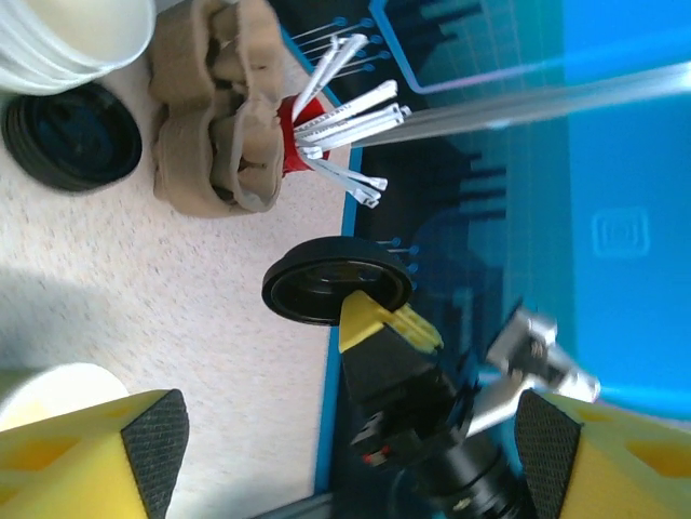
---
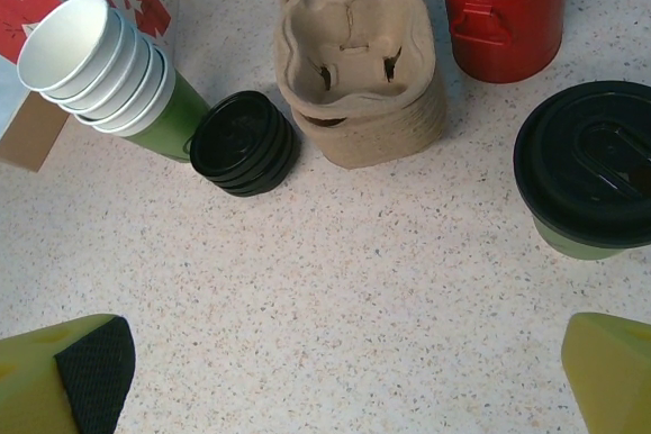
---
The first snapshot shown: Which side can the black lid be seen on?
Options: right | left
left
